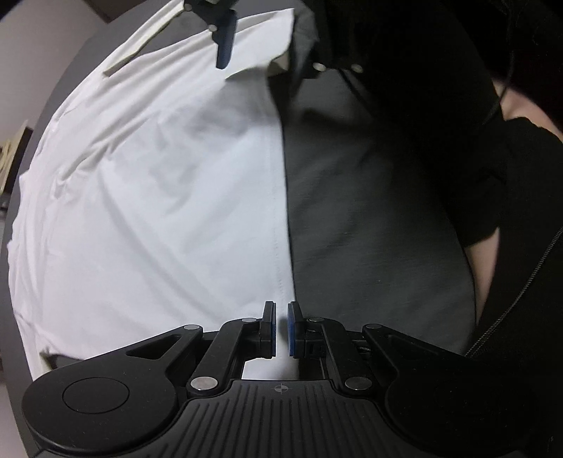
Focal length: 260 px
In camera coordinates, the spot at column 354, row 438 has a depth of 4 cm.
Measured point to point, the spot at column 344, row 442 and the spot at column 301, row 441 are 1 cm apart.
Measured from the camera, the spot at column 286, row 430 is 4 cm away.
